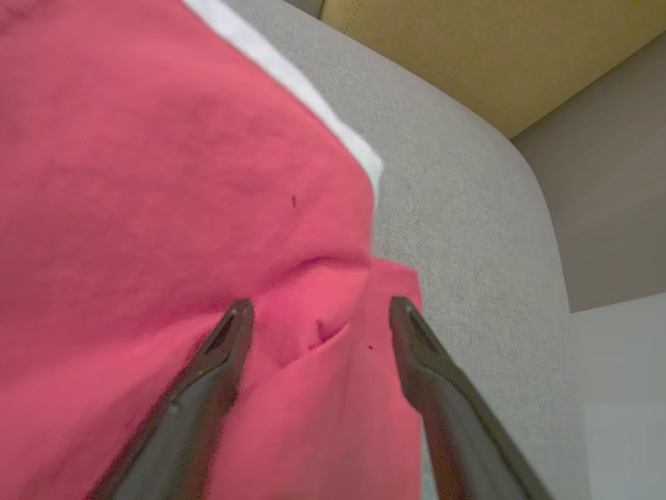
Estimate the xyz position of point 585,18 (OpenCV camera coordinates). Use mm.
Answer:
(231, -211, 328)

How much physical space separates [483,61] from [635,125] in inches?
6.84

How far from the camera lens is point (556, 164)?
0.444 m

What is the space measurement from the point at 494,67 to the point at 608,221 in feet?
0.669

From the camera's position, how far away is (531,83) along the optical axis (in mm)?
389

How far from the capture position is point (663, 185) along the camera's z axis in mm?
335

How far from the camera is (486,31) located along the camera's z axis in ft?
1.159

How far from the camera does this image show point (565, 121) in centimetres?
43.8

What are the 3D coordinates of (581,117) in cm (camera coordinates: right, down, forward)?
(29.3, -15.6, 42.4)

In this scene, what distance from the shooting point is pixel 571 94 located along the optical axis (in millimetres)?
393

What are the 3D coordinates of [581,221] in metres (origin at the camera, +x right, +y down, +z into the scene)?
(0.282, -0.032, 0.401)

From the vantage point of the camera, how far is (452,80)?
0.399 metres

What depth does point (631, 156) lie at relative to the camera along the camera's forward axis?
14.51 inches

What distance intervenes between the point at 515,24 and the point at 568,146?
0.556ft

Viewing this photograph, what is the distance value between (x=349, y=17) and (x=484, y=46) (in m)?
0.153

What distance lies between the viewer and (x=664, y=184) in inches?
13.17
